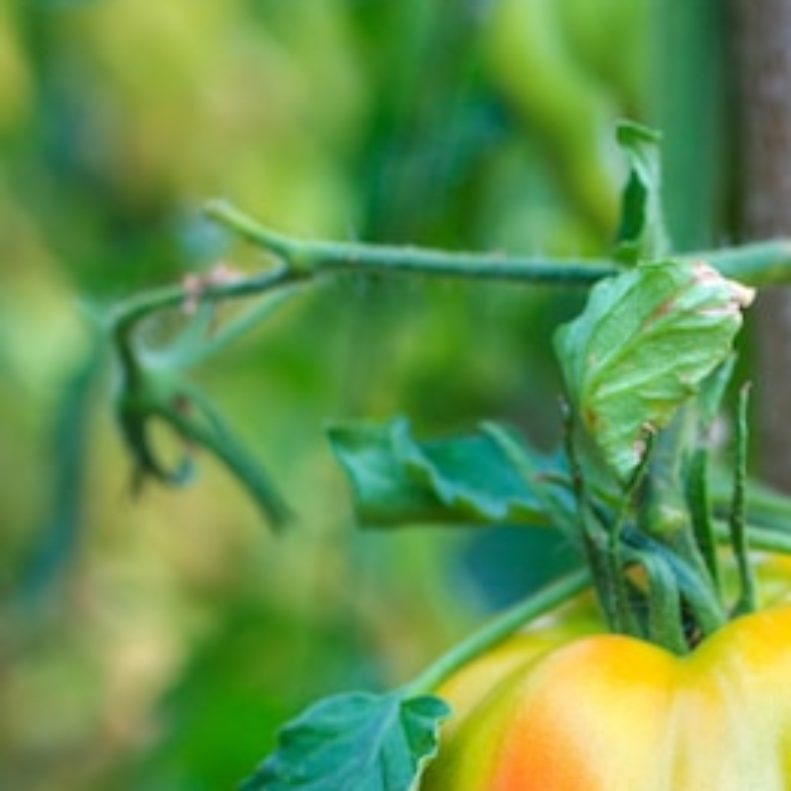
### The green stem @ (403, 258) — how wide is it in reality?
about 4 millimetres

